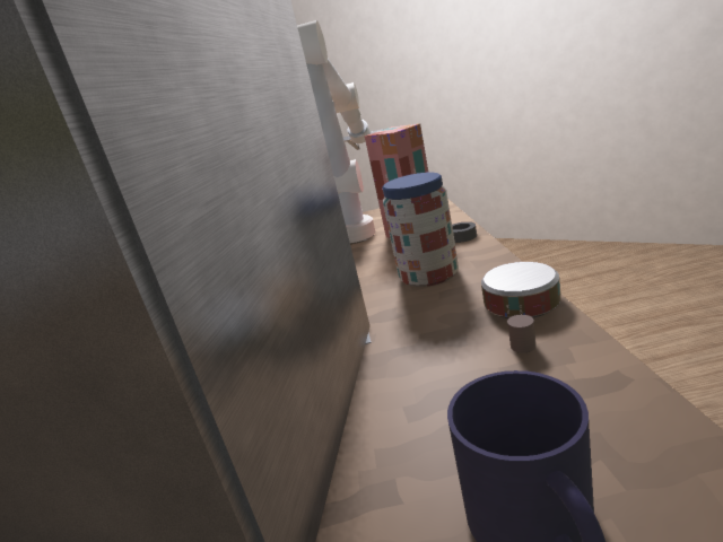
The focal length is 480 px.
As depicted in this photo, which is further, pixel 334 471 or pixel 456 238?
pixel 456 238

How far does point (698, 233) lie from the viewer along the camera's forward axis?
7.660ft

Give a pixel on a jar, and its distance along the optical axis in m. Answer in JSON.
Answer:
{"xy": [420, 229], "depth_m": 0.617}

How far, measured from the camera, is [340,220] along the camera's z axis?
516mm

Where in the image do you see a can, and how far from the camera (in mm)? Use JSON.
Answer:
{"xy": [521, 289], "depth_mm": 510}

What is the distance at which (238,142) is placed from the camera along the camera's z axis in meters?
0.294

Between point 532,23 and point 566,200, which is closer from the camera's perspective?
point 532,23

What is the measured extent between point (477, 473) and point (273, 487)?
0.375 ft

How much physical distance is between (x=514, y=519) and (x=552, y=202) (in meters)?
2.710

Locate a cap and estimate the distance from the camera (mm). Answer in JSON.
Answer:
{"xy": [522, 333], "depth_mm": 456}

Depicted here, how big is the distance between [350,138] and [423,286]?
75.4 centimetres

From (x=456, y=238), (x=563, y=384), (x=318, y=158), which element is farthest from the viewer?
(x=456, y=238)

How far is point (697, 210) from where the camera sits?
7.540 feet

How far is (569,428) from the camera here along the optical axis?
0.294 meters

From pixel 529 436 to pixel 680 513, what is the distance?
91mm

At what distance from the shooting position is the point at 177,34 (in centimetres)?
24.2

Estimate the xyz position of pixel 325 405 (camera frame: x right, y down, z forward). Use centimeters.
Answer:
(-2.8, 10.7, 38.0)

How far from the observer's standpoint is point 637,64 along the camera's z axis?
2205 millimetres

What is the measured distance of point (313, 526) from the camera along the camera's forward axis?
1.046ft

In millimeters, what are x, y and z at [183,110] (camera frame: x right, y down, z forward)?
(-88, -80, 237)
